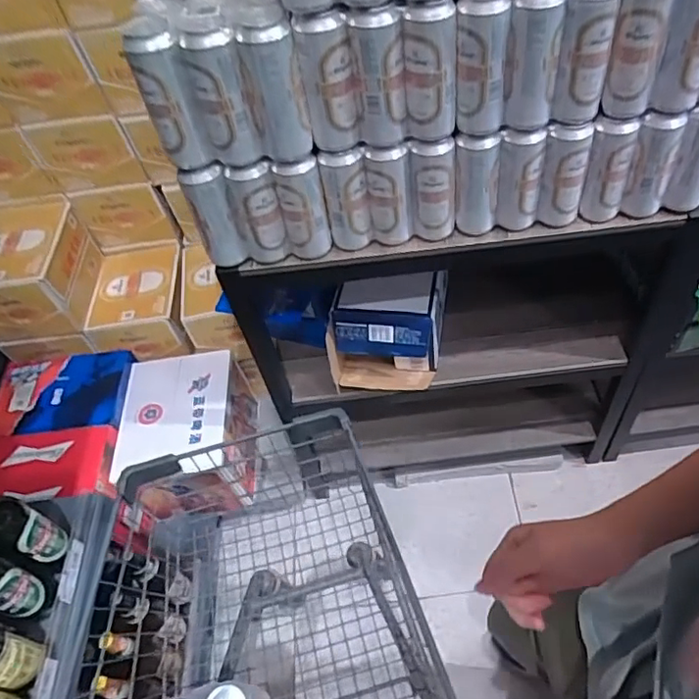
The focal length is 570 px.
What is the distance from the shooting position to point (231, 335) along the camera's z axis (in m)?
1.508

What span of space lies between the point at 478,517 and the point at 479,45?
120.2 centimetres

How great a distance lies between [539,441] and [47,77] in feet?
4.695

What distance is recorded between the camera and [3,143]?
1.421 metres

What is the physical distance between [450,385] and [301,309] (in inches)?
14.53

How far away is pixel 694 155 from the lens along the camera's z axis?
840 millimetres

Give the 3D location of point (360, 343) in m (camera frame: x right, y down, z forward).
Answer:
(0.027, -0.008, 1.161)

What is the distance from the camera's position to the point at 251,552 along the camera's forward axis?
105.2 cm

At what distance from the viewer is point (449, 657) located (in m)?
1.300

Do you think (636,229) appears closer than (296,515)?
Yes

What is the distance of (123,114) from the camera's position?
1.367m

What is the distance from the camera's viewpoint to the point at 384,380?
1230 mm

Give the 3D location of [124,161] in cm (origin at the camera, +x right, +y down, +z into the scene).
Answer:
(-53.6, -44.9, 146.3)

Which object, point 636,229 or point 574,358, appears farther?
point 574,358

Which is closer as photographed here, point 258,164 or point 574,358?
point 258,164

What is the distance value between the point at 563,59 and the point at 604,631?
2.334 feet

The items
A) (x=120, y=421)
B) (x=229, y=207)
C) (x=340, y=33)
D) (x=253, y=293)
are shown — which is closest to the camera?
(x=340, y=33)

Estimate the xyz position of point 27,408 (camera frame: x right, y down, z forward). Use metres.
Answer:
(-0.785, 0.152, 1.474)

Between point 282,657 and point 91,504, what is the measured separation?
453mm

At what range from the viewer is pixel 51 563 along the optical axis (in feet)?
3.181

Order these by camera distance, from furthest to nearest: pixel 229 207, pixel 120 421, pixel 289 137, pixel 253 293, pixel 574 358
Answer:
pixel 120 421 → pixel 574 358 → pixel 253 293 → pixel 229 207 → pixel 289 137

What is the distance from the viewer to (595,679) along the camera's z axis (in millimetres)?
525

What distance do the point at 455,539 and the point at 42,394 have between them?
1.122 meters
